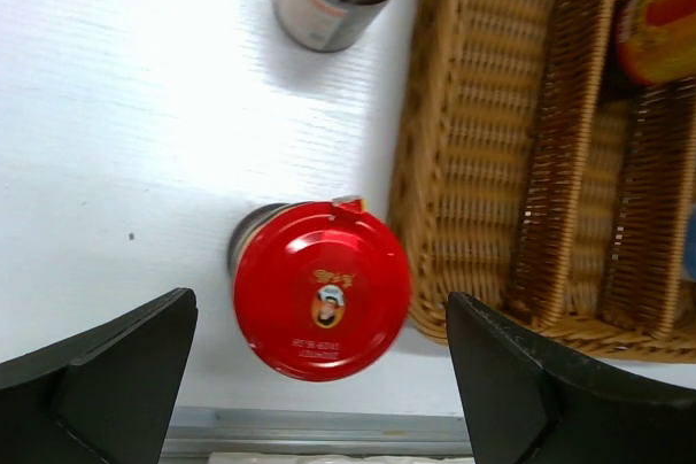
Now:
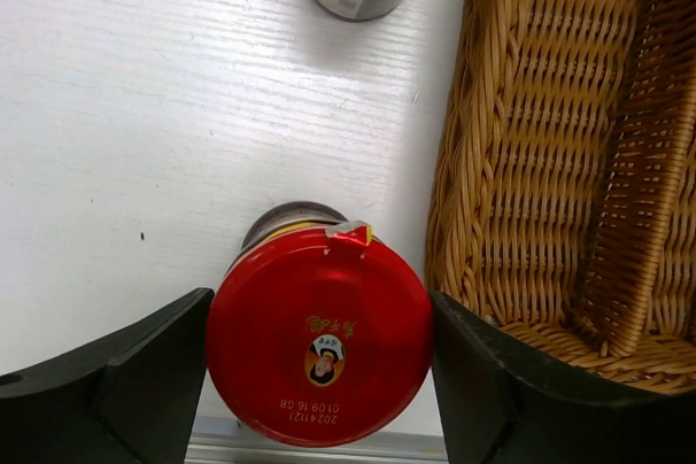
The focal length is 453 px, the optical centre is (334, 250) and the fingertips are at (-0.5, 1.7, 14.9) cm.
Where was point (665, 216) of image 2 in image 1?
[574, 210]
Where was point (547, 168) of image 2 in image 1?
[481, 176]
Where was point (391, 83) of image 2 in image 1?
[351, 104]
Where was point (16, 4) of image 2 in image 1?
[15, 25]
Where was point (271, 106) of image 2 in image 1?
[250, 121]
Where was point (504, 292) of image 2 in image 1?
[452, 282]
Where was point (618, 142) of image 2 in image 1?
[535, 155]
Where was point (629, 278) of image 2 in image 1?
[550, 262]
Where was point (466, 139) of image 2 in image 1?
[418, 148]
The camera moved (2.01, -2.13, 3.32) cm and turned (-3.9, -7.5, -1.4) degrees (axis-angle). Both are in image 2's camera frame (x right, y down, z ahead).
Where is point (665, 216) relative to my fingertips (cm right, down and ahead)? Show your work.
In image 1: (574, 210)
Lens distortion: small
Corrected for the turn = (574, 210) rotated by (3.9, 7.5, 1.4) degrees = (660, 181)
Shift in y = 181 - 216 = -35 px
Pixels from centre = 181 - 250 = -69 px
Depth = (focal length * move down - pixels from centre * move ahead) / shift = (453 * (-2.13) - (-69) * 3.32) / (-35) = (-964.89 - (-229.08)) / (-35) = -735.81 / (-35) = 21.0 cm
Right of the camera ≈ 15.6 cm
Down from the camera ≈ -1.6 cm
Offset = (right, down, depth) - fingertips = (15.6, -1.6, 21.0) - (-0.5, 1.7, 14.9) = (16.1, -3.3, 6.1) cm
Between the fingers? no
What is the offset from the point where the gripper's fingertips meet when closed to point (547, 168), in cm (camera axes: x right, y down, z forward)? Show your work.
In image 1: (481, 176)
Lens distortion: small
Corrected for the turn = (481, 176) rotated by (3.9, 7.5, 1.4) degrees = (555, 144)
Shift in y = 144 - 168 = -24 px
Pixels from centre = 144 - 250 = -106 px
Depth = (focal length * move down - pixels from centre * move ahead) / shift = (453 * (-2.13) - (-106) * 3.32) / (-24) = (-964.89 - (-351.92)) / (-24) = -612.97 / (-24) = 25.5 cm
Right of the camera = (x - centre x) * depth / focal length = (547 - 334) * 25.5 / 453 = 12.0 cm
Down from the camera = (y - centre y) * depth / focal length = (168 - 250) * 25.5 / 453 = -4.6 cm
Offset = (right, down, depth) - fingertips = (12.0, -4.6, 25.5) - (-0.5, 1.7, 14.9) = (12.5, -6.3, 10.6) cm
Between the fingers? no
